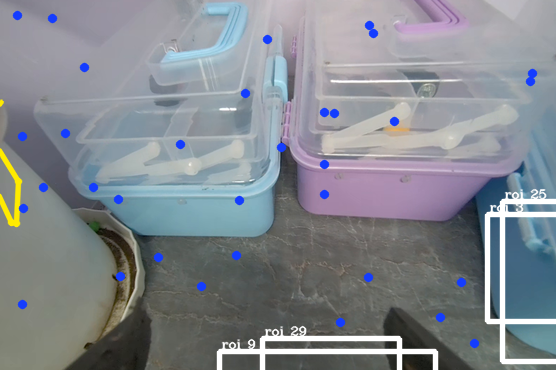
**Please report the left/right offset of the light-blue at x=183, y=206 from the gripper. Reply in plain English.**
6.0 centimeters left, roughly.

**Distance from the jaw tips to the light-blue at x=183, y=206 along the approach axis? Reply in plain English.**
Around 9.7 centimeters forward.

